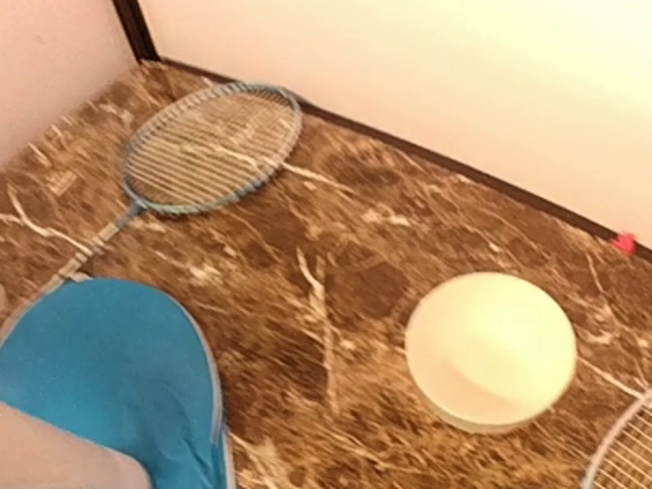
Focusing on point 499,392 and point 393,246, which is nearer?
point 499,392

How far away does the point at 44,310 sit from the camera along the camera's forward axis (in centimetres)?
48.0

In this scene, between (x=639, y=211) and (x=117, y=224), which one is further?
(x=117, y=224)

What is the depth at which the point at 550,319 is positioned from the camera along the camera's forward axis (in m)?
0.378

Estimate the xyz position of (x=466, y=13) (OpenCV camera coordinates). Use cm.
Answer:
(13.2, -20.9, 46.9)

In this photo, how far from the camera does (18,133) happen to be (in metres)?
0.739

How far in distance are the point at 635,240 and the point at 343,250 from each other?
29.2cm

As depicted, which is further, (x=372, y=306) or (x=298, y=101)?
(x=298, y=101)

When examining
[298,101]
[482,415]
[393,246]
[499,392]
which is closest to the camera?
[482,415]

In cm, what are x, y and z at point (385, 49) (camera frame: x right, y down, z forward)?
(6.6, -20.5, 56.1)

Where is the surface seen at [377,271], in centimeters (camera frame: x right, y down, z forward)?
(4.6, 2.4, 49.6)

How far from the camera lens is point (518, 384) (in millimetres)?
383

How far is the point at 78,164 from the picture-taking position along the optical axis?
66.2 cm

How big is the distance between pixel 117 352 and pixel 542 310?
1.151ft

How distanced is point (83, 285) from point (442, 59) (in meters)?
0.415

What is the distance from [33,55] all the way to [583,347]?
789mm

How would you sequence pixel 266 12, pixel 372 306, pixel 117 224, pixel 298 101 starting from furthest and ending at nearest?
pixel 298 101 → pixel 266 12 → pixel 117 224 → pixel 372 306

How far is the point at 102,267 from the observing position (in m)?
0.538

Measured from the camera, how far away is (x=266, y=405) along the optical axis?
1.386 feet

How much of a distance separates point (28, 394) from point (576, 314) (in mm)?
481

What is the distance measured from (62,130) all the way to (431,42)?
0.524 meters

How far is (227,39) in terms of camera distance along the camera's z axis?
28.29 inches

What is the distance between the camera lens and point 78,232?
0.579 m
